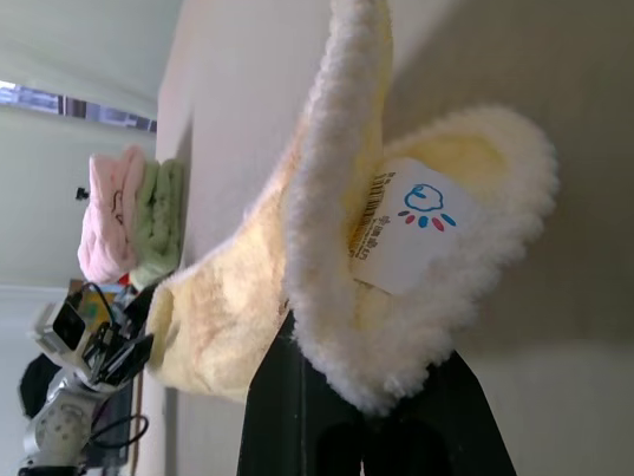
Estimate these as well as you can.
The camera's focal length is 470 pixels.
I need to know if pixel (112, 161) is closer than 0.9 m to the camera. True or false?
true
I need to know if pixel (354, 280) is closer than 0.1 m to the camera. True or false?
true
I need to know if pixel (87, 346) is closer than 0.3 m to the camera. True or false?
false
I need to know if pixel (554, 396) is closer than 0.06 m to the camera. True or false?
false
